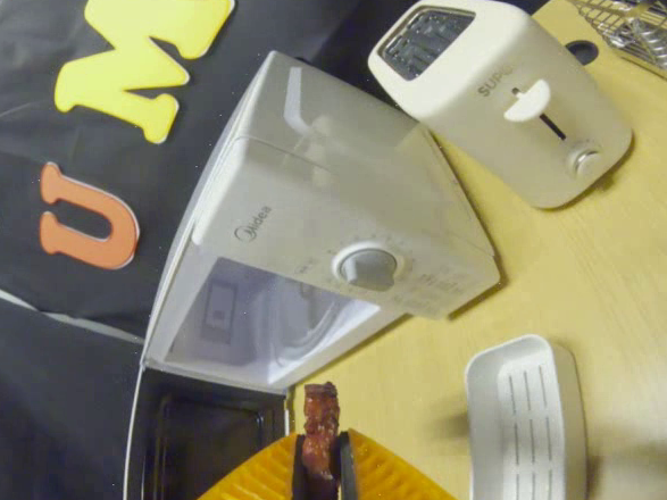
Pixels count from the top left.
Input: Is the spot at <558, 271> nearer to the point the photo was taken from than the spot at <93, 318>?
Output: Yes
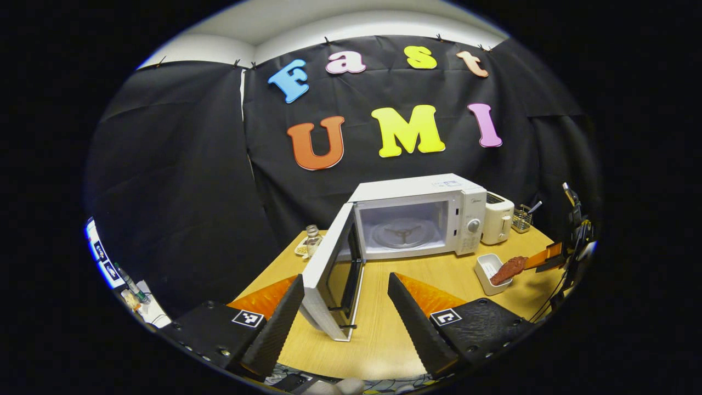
Input: Is the spot at <216, 263> nearer to the point the photo was taken from than the spot at <423, 272>?
Output: No
